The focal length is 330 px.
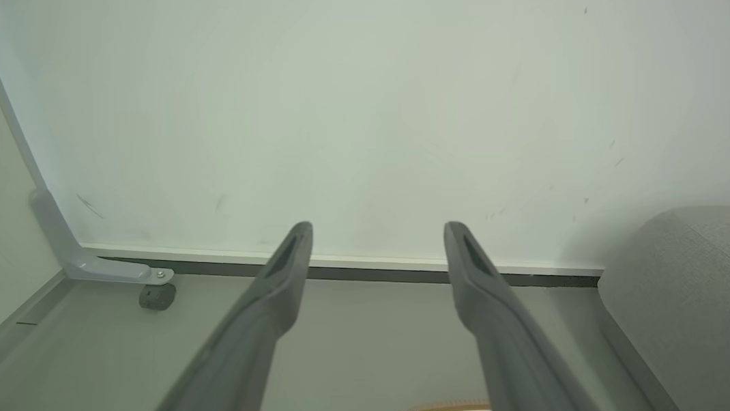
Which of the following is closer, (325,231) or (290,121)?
(290,121)

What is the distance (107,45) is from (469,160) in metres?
0.639

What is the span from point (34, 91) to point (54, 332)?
17.24 inches

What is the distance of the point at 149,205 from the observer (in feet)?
2.189

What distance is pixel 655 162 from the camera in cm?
62.2

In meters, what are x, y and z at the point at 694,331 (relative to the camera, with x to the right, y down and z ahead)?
(0.487, 0.185, 0.432)

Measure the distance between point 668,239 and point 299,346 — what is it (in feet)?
2.215

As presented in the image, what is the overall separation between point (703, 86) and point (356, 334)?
0.797m

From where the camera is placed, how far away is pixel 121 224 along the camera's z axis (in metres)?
0.689

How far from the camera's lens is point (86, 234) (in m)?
0.697

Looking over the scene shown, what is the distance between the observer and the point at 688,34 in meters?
0.507

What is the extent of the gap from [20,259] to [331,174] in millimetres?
562

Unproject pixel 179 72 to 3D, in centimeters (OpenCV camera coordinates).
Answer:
(-30.2, -21.7, 54.7)

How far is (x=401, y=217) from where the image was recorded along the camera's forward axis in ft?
2.245

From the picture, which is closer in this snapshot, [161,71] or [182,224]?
[161,71]

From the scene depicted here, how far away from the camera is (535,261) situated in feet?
2.437

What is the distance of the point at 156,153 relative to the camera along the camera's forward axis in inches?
24.15

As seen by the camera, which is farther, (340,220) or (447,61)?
(340,220)

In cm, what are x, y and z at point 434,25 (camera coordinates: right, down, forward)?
(11.0, -27.9, 51.2)

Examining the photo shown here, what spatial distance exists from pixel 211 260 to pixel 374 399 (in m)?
0.446

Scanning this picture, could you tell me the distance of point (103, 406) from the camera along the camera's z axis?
499 millimetres
